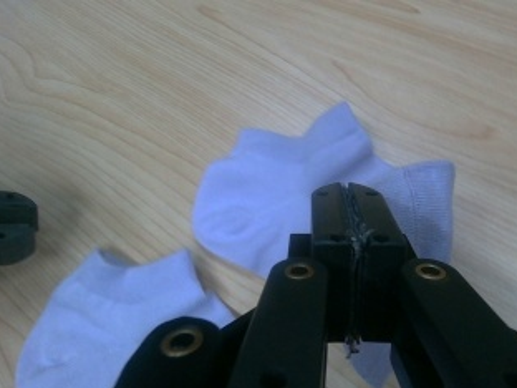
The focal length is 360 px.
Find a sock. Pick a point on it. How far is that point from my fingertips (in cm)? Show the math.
Where the fingertips would meet: pixel (336, 219), depth ~ 11.2 cm
Sock: pixel (116, 297), depth ~ 17.4 cm
Ahead = object depth - fingertip depth = 17.4 - 11.2 = 6.2 cm
Right of the fingertips ~ -10.1 cm
Down from the fingertips ~ 4.2 cm
Distance = sqrt(ahead**2 + right**2 + down**2) = sqrt(6.2**2 + (-10.1)**2 + 4.2**2) = 12.6 cm
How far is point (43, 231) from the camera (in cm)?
20.5
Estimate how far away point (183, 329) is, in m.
0.061
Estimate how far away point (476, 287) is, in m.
0.155
